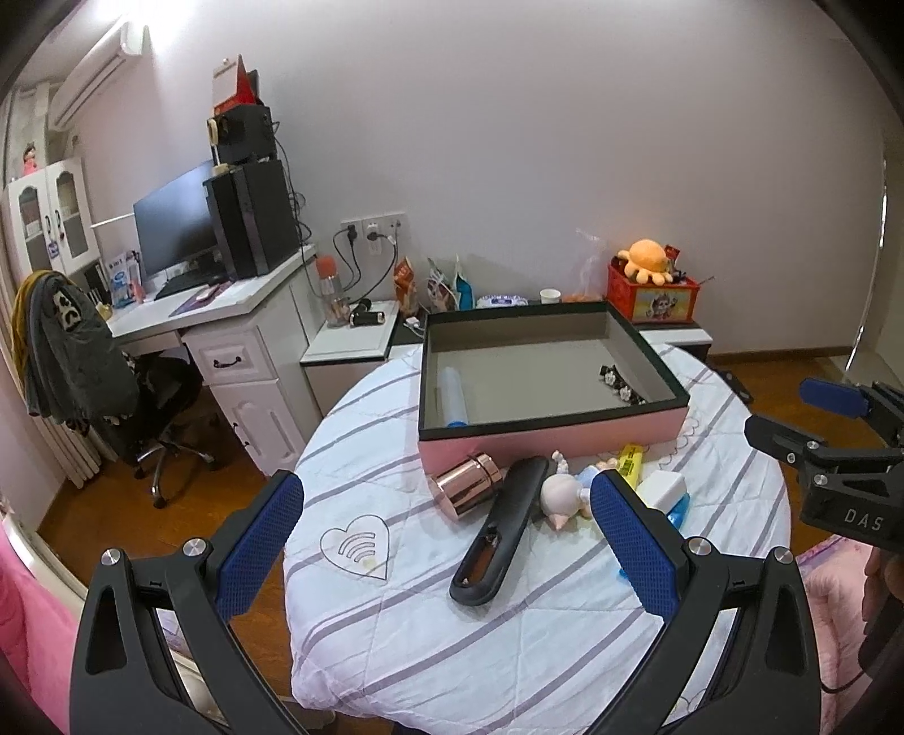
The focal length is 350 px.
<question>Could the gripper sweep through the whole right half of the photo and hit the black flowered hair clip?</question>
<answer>yes</answer>
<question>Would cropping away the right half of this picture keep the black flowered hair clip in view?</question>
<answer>no</answer>
